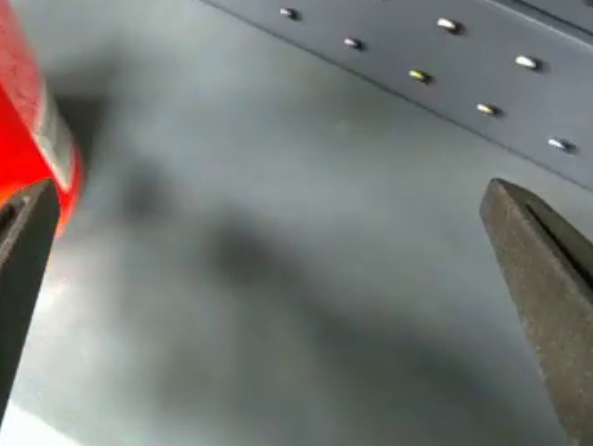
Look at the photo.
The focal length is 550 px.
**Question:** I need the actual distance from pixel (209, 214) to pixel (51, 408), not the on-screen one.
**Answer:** 7 centimeters

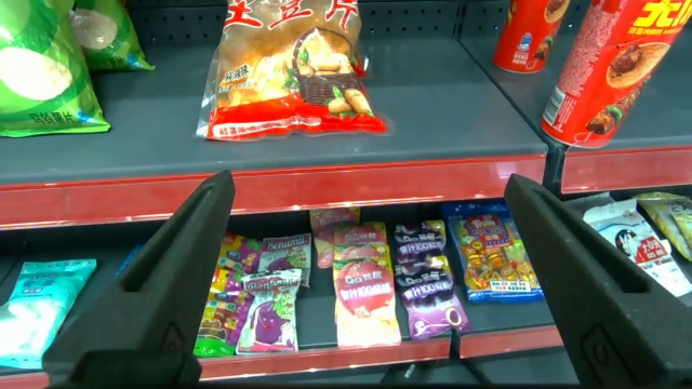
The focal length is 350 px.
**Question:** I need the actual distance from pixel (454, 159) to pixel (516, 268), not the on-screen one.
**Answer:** 45 centimeters

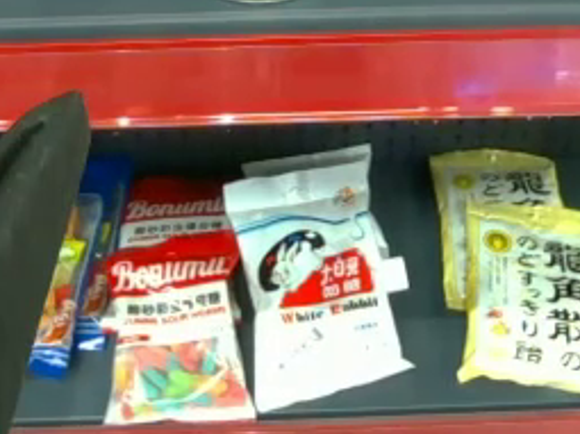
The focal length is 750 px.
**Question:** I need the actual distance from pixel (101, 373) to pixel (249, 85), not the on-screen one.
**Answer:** 43 centimeters

